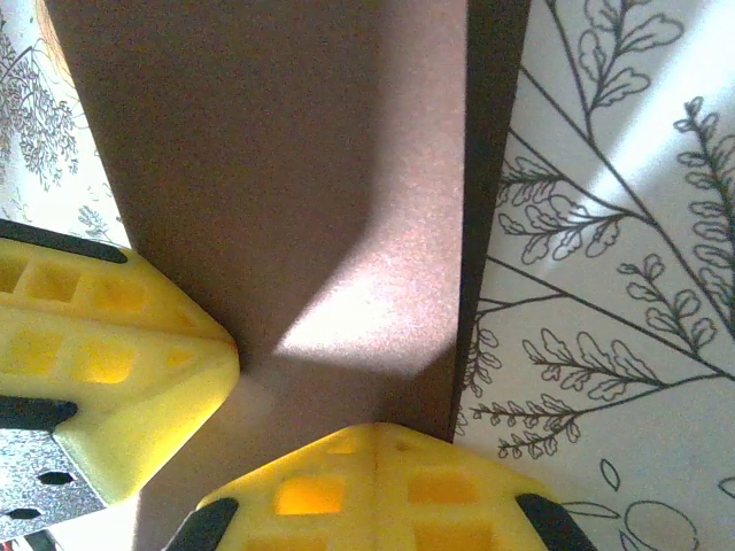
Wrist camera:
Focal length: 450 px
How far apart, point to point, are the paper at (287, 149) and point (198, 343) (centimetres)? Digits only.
4.9
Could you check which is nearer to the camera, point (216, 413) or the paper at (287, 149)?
paper at (287, 149)
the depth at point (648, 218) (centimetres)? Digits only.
5.5
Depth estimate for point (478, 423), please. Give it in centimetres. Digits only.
7.8
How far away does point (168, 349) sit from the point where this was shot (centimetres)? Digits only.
9.7
